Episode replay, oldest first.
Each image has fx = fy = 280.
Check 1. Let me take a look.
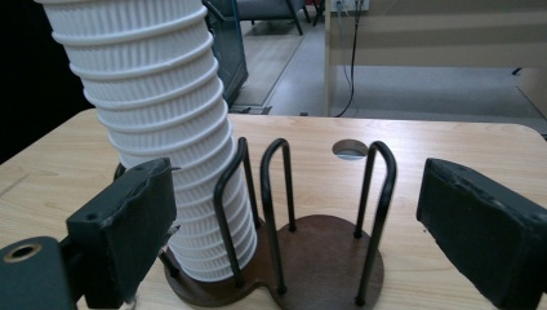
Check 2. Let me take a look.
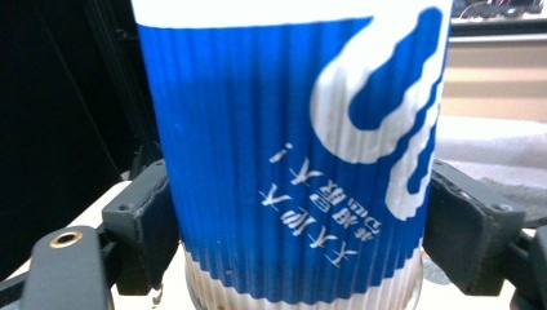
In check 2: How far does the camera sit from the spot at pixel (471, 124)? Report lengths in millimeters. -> 1451
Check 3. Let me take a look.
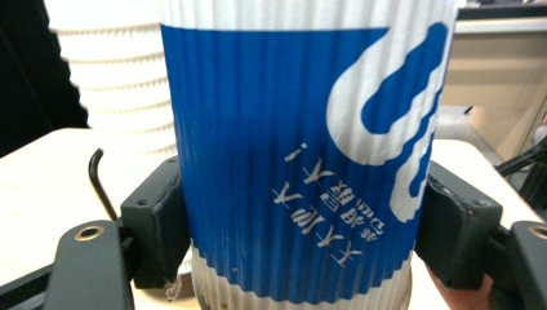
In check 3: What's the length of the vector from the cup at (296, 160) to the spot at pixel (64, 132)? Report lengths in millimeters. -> 693
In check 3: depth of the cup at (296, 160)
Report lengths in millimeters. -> 50
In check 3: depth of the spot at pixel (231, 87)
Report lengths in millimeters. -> 46
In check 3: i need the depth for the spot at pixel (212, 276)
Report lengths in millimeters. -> 68
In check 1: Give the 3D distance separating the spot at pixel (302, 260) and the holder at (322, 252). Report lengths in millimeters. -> 21
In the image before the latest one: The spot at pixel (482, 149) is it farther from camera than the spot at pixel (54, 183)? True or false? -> True
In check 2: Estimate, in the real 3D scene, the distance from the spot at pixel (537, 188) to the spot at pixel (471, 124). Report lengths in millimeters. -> 412
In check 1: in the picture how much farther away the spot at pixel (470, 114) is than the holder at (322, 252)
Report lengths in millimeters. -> 1320
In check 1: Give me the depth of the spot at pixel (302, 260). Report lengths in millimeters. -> 259
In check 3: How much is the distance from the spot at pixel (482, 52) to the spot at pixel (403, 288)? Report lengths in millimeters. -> 1642
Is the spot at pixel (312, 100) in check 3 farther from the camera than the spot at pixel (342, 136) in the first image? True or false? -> False
